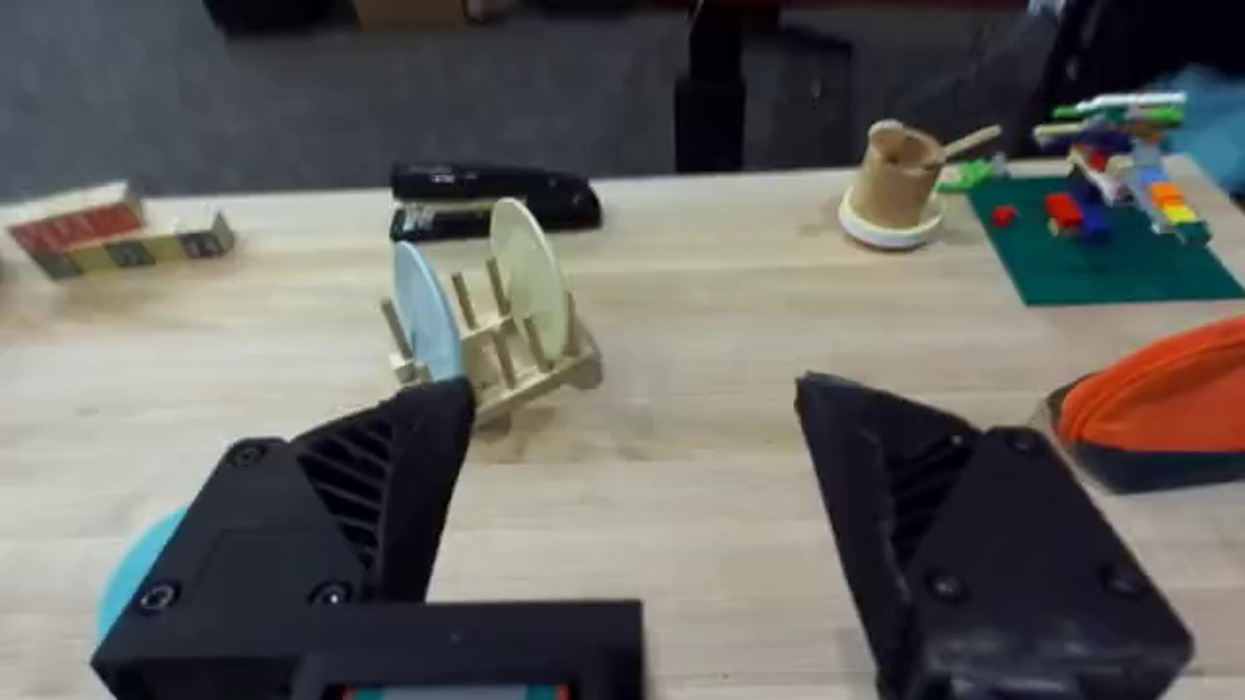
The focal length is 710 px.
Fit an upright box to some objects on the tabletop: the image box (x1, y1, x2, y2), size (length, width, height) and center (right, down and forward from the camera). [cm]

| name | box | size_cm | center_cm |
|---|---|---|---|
| light blue round object | [393, 241, 465, 381] | [10.0, 2.5, 12.0] | [-12.3, -0.7, 46.2] |

